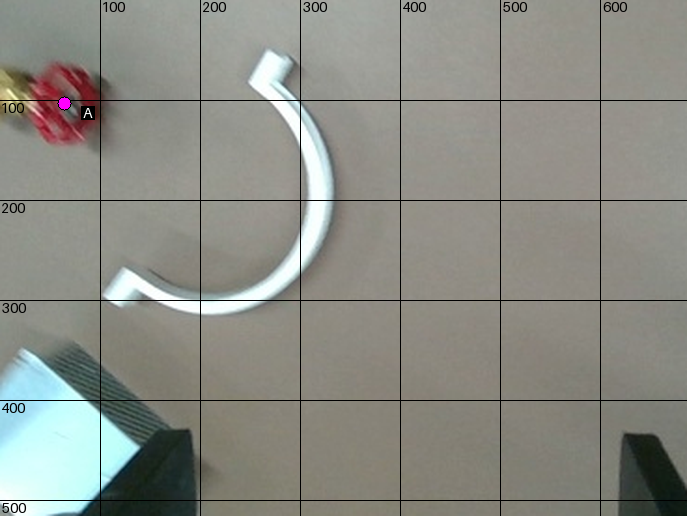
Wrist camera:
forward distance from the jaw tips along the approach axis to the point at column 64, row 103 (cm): 29.6
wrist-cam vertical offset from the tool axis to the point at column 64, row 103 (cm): up: 9.6
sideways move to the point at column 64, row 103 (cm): left: 23.3
